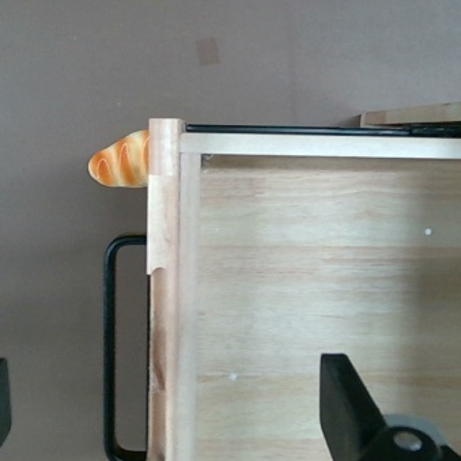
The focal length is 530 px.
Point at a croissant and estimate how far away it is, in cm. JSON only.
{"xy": [117, 165], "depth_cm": 58.1}
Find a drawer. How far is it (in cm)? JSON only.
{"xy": [346, 287], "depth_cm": 40.9}
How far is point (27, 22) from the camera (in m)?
0.604
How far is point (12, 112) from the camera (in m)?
0.610
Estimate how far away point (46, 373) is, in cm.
63.1
